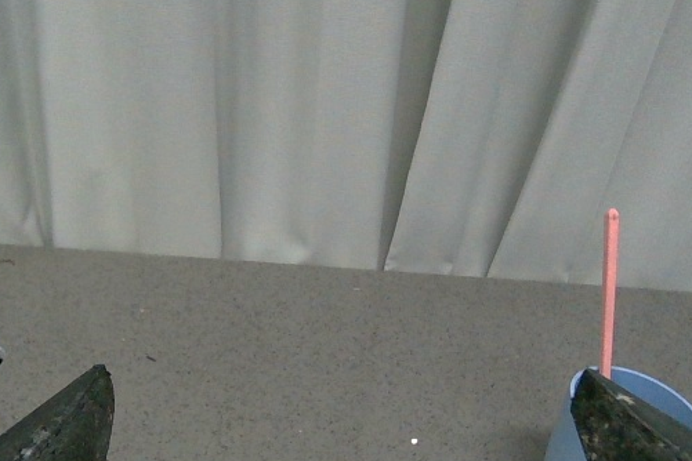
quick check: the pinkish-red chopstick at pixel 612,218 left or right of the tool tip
right
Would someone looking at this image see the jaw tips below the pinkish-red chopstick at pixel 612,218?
yes
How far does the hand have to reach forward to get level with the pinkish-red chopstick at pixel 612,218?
21.9 centimetres
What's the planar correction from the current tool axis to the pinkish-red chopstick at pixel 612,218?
right: 18.2 centimetres, down: 5.7 centimetres
